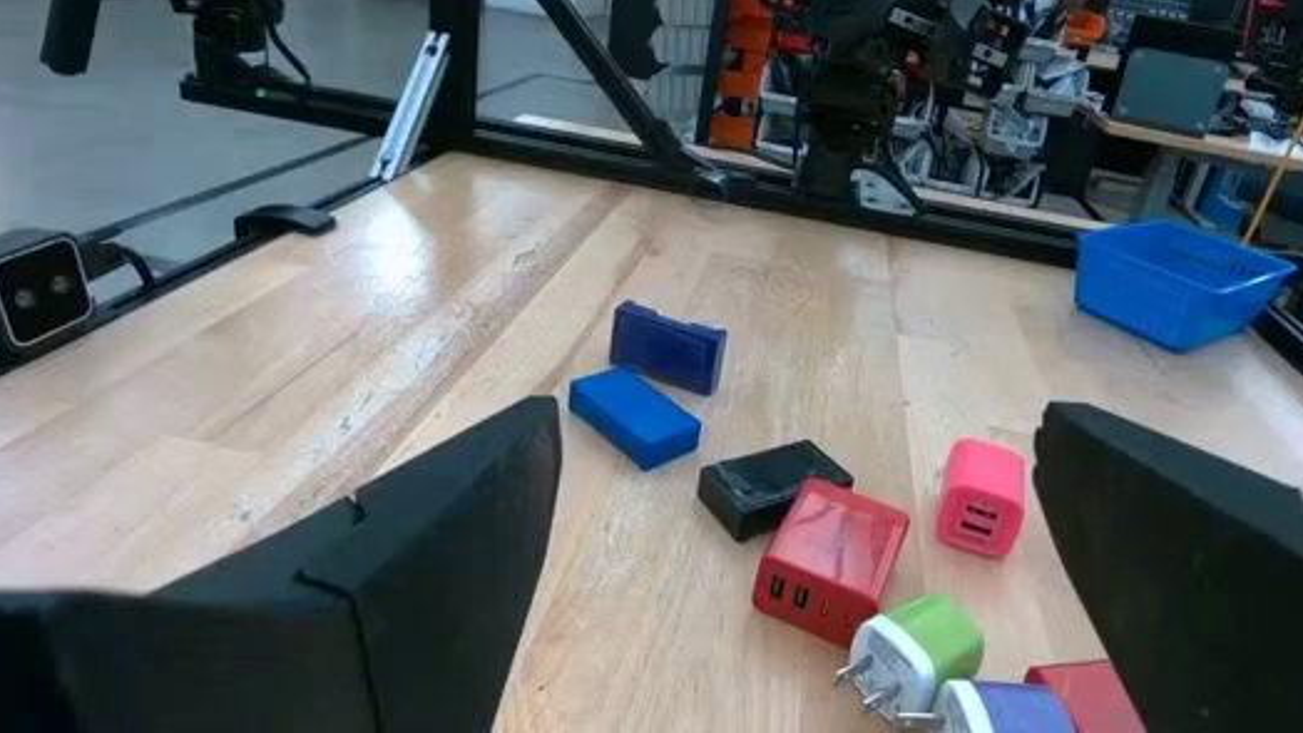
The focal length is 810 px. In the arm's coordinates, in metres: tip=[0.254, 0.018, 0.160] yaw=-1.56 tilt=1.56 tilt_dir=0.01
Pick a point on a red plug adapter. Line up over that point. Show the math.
Red plug adapter: at (836, 545)
Going straight down, the gripper lands: below the image
Offset right in the image ≈ 0.055 m
Offset up in the image ≈ 0.149 m
Image right, in the arm's axes = (cos(yaw), sin(yaw)) = (cos(-1.56), sin(-1.56)) = (0.011, -1.000)
Image up, in the arm's axes = (-sin(yaw), cos(yaw)) = (1.000, 0.011)
Move = offset right × image right + offset up × image up = 0.055 × (0.011, -1.000) + 0.149 × (1.000, 0.011) = (0.150, -0.053) m
Target = tip + move = (0.254, 0.018) + (0.150, -0.053) = (0.404, -0.035) m
Distance to move = √(0.150² + (-0.053)²) = 0.159 m
Lined up before moving (within 0.02 m)? 0.159 ≥ 0.02, so no
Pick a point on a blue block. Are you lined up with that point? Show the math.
Blue block: at (615, 398)
Going straight down, the gripper lands: below the image
Offset right in the image ≈ -0.039 m
Offset up in the image ≈ 0.248 m
Image right, in the arm's axes = (cos(yaw), sin(yaw)) = (cos(-1.56), sin(-1.56)) = (0.011, -1.000)
Image up, in the arm's axes = (-sin(yaw), cos(yaw)) = (1.000, 0.011)
Move = offset right × image right + offset up × image up = -0.039 × (0.011, -1.000) + 0.248 × (1.000, 0.011) = (0.248, 0.042) m
Target = tip + move = (0.254, 0.018) + (0.248, 0.042) = (0.502, 0.060) m
Distance to move = √(0.248² + 0.042²) = 0.252 m
Lined up (within 0.02 m)? 0.252 ≥ 0.02, so no
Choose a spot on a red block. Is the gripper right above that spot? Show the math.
Red block: at (1085, 682)
Going straight down, the gripper lands: below the image
Offset right in the image ≈ 0.132 m
Offset up in the image ≈ 0.101 m
Image right, in the arm's axes = (cos(yaw), sin(yaw)) = (cos(-1.56), sin(-1.56)) = (0.011, -1.000)
Image up, in the arm's axes = (-sin(yaw), cos(yaw)) = (1.000, 0.011)
Move = offset right × image right + offset up × image up = 0.132 × (0.011, -1.000) + 0.101 × (1.000, 0.011) = (0.102, -0.131) m
Target = tip + move = (0.254, 0.018) + (0.102, -0.131) = (0.356, -0.113) m
Distance to move = √(0.102² + (-0.131)²) = 0.166 m
Lined up (within 0.02 m)? 0.166 ≥ 0.02, so no
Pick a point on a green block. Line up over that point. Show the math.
Green block: at (928, 617)
Going straight down, the gripper lands: below the image
Offset right in the image ≈ 0.081 m
Offset up in the image ≈ 0.116 m
Image right, in the arm's axes = (cos(yaw), sin(yaw)) = (cos(-1.56), sin(-1.56)) = (0.011, -1.000)
Image up, in the arm's axes = (-sin(yaw), cos(yaw)) = (1.000, 0.011)
Move = offset right × image right + offset up × image up = 0.081 × (0.011, -1.000) + 0.116 × (1.000, 0.011) = (0.117, -0.080) m
Target = tip + move = (0.254, 0.018) + (0.117, -0.080) = (0.371, -0.062) m
Distance to move = √(0.117² + (-0.080)²) = 0.142 m
Lined up before moving (within 0.02 m)? 0.142 ≥ 0.02, so no
